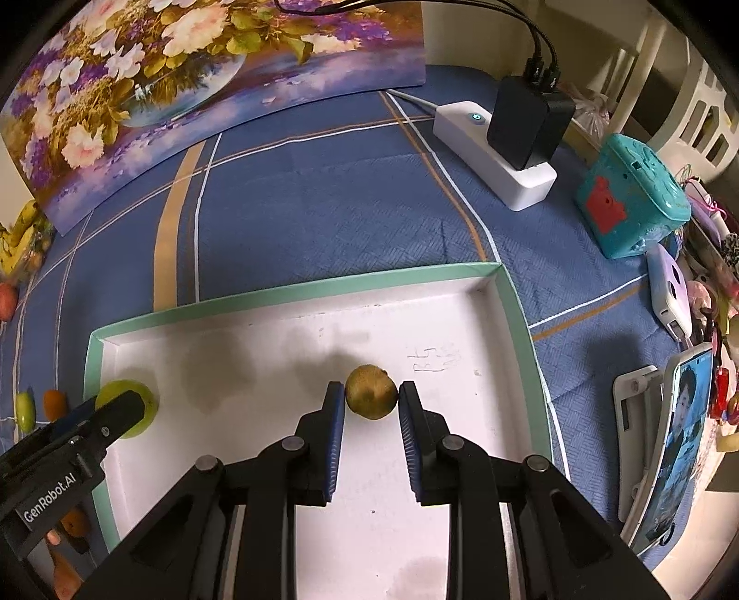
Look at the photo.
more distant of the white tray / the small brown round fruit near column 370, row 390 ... The white tray
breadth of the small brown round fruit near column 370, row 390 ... 2.3cm
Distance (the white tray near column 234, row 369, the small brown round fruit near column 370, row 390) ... 8.9cm
